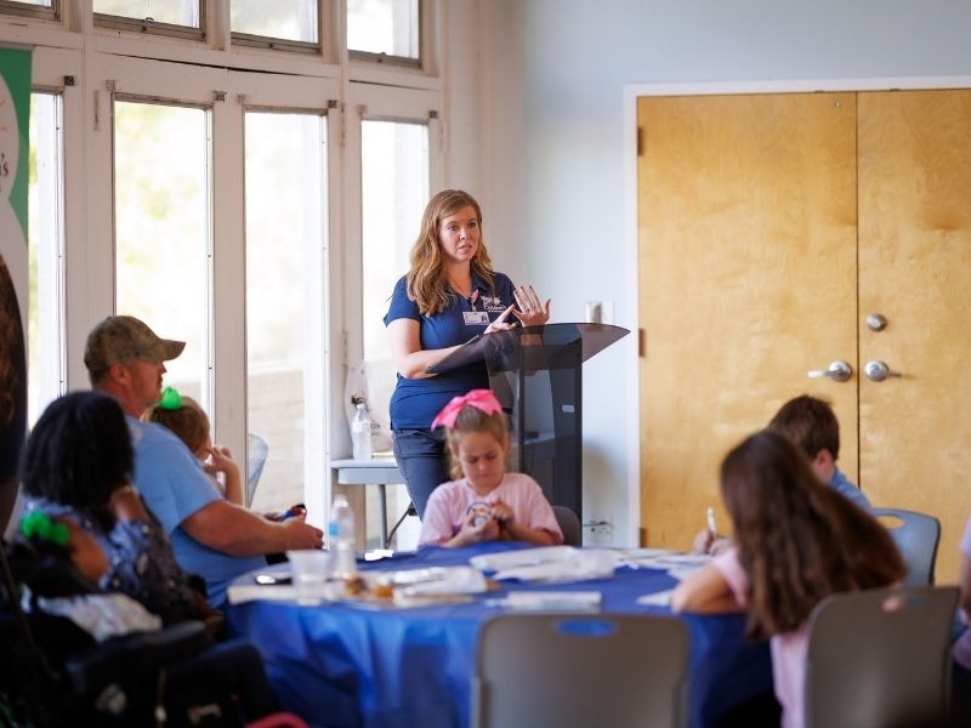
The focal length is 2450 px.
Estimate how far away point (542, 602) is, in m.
5.224
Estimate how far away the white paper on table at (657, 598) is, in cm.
525.8
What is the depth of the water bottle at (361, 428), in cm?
982.3
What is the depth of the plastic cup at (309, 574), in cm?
539.7
